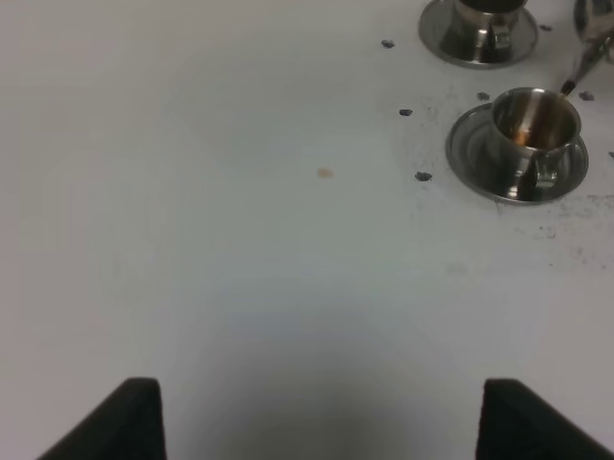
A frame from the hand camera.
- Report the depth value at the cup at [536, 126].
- Around 46.0 cm
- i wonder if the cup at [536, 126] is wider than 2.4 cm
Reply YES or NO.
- YES
